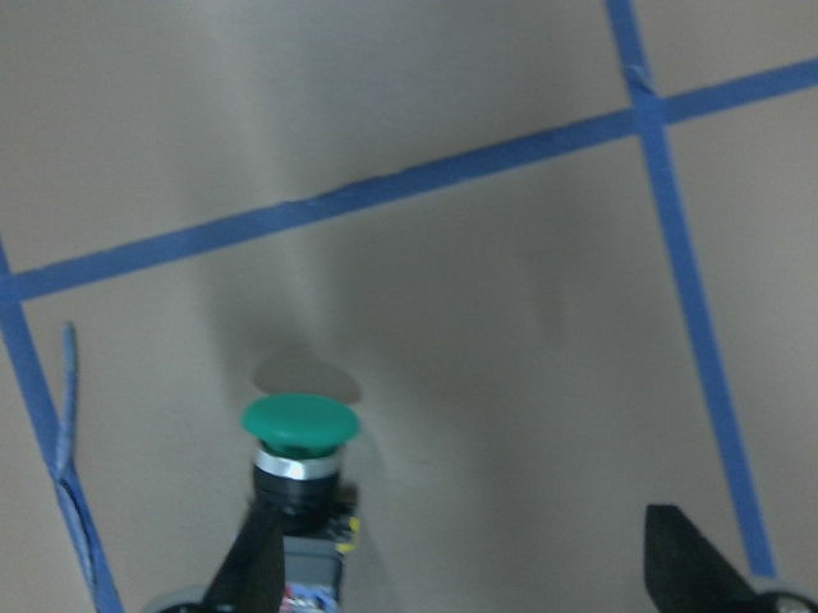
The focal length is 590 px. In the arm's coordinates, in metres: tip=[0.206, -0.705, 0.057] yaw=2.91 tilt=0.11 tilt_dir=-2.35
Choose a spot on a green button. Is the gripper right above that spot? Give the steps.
Green button: pixel (302, 427)
Where the gripper would land: (438, 459)
Offset right in the image ~ -0.045 m
Offset up in the image ~ 0.021 m
Image right, in the arm's axes = (cos(yaw), sin(yaw)) = (cos(2.91), sin(2.91)) = (-0.973, 0.230)
Image up, in the arm's axes = (-sin(yaw), cos(yaw)) = (-0.230, -0.973)
Move = offset right * image right + offset up * image up = -0.045 * (-0.973, 0.230) + 0.021 * (-0.230, -0.973) = (0.039, -0.031) m
Goal = tip + move = (0.206, -0.705) + (0.039, -0.031) = (0.245, -0.736) m
Length of the move = sqrt(0.039**2 + (-0.031)**2) = 0.050 m
Lined up (within 0.02 m)? 0.050 >= 0.02, so no
